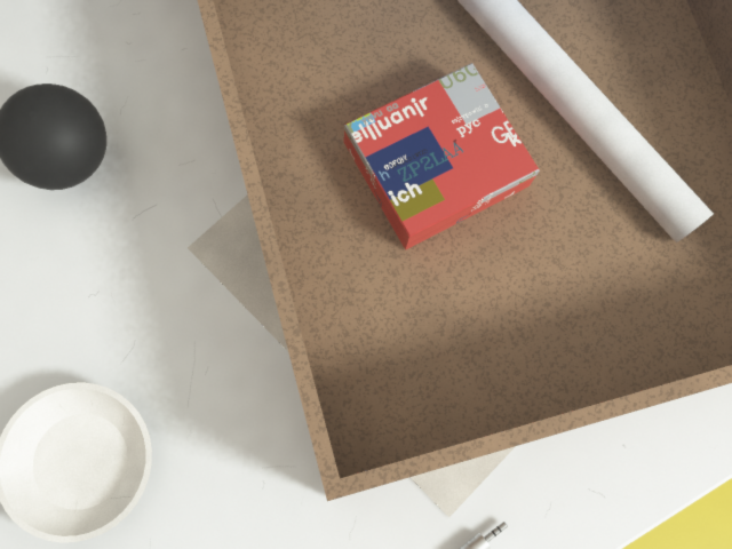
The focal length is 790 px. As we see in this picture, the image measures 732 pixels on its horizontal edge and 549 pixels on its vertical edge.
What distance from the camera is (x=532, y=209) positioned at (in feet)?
1.485

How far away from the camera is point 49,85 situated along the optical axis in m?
0.414

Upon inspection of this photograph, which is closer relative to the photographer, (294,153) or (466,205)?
(466,205)

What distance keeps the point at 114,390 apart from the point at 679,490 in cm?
30.6

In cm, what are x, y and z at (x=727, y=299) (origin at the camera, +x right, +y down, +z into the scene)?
(20.4, 1.4, 44.4)

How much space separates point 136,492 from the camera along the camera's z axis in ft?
1.292

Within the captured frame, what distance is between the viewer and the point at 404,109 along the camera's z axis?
0.437m

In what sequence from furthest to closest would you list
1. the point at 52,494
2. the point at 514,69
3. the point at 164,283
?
the point at 514,69 > the point at 164,283 > the point at 52,494

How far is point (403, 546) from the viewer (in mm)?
407

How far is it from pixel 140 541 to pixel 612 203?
1.044 feet

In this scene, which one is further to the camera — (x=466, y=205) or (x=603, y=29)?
(x=603, y=29)

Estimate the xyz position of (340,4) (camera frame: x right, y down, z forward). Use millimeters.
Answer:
(-16, -165, 481)

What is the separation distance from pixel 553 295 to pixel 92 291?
25.6 centimetres

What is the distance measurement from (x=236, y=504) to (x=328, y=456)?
0.092m

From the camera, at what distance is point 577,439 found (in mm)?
424

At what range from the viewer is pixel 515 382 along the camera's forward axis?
42.7 cm

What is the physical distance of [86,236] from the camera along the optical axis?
0.442m
